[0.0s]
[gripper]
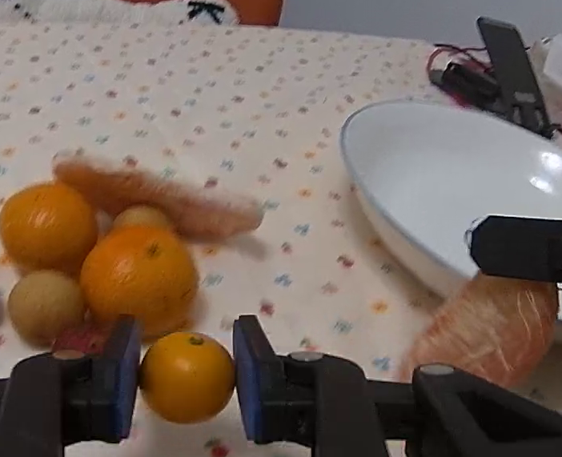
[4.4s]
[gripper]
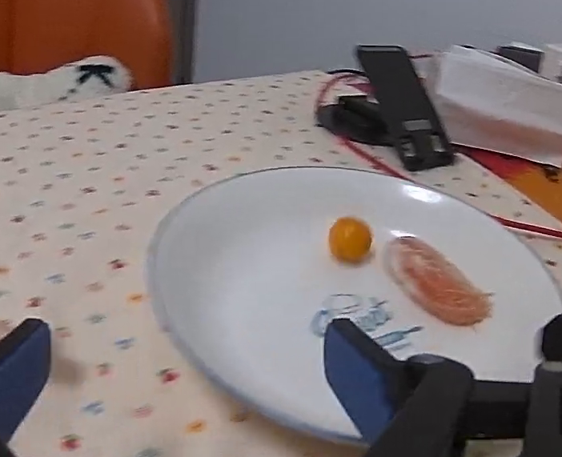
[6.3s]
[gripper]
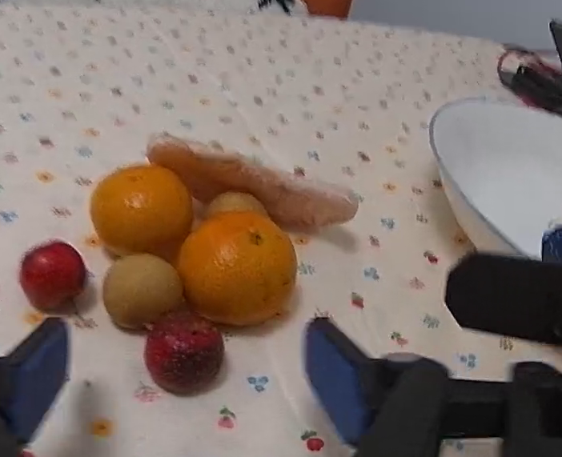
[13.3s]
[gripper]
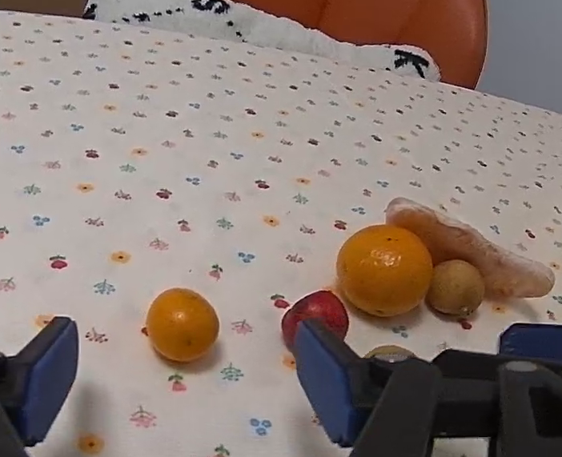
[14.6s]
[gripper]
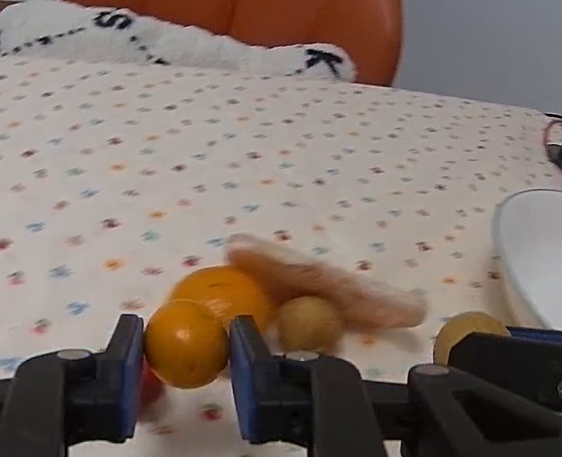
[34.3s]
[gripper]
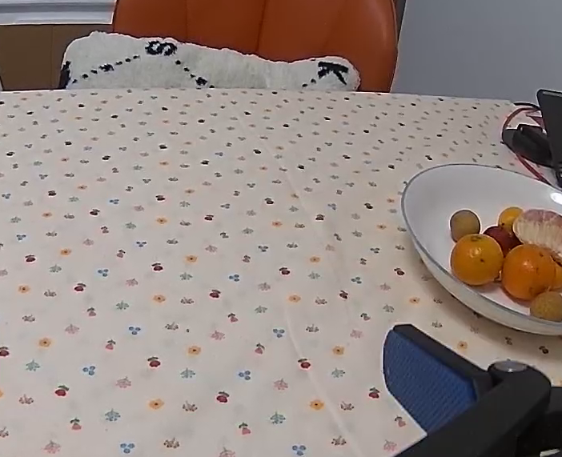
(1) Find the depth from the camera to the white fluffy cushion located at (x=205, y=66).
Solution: approx. 903 millimeters
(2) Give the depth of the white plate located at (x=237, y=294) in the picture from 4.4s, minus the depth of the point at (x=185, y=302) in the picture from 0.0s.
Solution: 93 millimeters
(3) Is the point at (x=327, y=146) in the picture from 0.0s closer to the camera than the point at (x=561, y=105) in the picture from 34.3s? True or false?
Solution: true
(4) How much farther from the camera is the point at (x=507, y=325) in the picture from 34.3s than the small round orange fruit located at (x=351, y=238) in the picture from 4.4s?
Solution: 50 millimeters
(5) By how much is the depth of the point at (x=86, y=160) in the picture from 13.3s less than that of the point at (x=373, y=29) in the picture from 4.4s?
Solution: 947 millimeters
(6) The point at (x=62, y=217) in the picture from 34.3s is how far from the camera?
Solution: approx. 433 millimeters
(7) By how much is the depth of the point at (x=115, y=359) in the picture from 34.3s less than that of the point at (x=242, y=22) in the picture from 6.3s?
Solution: 167 millimeters
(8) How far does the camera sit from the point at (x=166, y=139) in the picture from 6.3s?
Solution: approx. 233 millimeters
